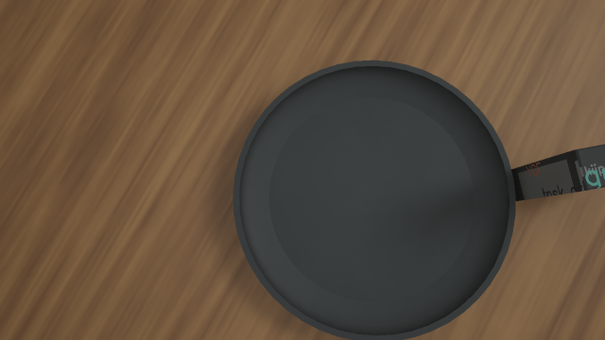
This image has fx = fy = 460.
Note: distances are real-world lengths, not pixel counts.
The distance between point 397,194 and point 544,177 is 8cm.
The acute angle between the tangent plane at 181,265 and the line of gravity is 90 degrees.
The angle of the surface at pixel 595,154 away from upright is 90 degrees.
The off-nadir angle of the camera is 8 degrees.
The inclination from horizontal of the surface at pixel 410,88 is 24 degrees.
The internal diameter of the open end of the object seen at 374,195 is 16cm.
